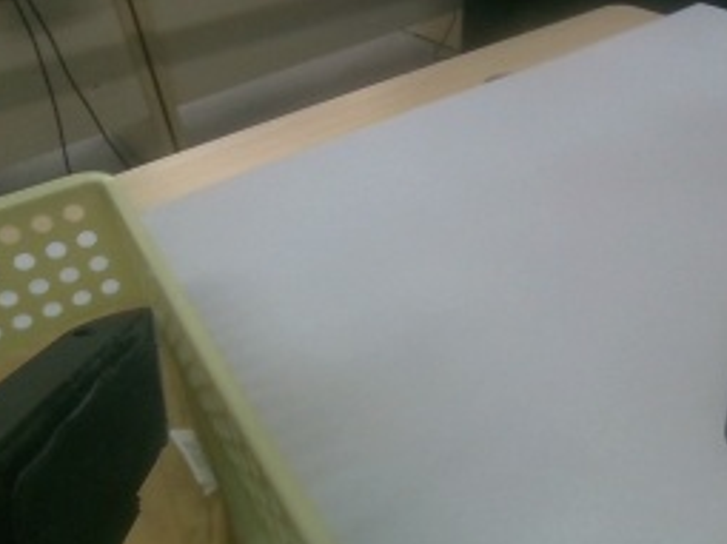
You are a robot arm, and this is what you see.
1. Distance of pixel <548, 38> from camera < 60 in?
yes
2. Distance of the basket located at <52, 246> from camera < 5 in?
no
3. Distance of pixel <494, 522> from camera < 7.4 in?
no
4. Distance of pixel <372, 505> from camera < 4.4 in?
no
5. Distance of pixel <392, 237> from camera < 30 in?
yes
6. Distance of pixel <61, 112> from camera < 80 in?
yes
